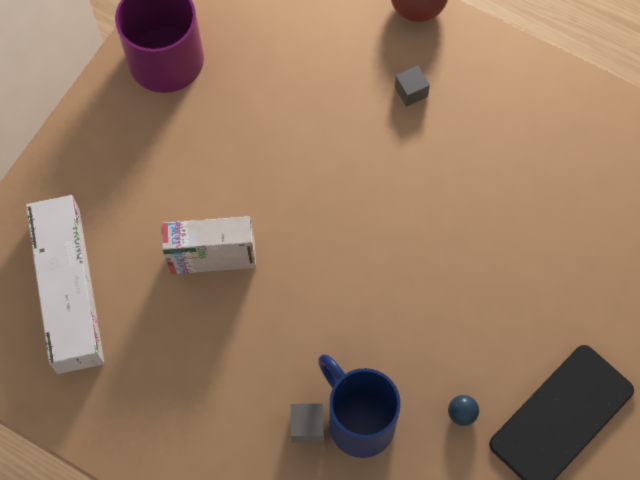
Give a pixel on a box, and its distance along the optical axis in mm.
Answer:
[64, 285], 1221 mm

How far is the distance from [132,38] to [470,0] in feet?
3.212

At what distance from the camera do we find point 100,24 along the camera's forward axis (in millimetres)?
2167

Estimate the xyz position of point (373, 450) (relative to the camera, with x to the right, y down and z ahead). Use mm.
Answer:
(52, 204, 1171)

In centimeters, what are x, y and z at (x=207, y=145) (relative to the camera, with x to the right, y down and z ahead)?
(-12.3, -10.3, 132.4)

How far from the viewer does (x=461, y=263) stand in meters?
1.272

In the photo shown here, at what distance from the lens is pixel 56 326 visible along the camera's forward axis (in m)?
1.206

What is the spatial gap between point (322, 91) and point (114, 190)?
254 millimetres

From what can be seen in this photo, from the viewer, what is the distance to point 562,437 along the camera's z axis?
1.196 meters

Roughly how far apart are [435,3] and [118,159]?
0.388 meters

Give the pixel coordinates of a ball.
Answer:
[463,410]

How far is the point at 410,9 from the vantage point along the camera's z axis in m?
1.334

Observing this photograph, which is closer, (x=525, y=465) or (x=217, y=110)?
(x=525, y=465)

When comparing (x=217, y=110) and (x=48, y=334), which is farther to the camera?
(x=217, y=110)

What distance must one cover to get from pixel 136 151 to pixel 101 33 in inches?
35.49

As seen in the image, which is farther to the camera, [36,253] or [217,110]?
[217,110]

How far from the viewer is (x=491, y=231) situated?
4.216 feet

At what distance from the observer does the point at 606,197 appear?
1298mm

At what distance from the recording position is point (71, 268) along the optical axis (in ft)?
4.029
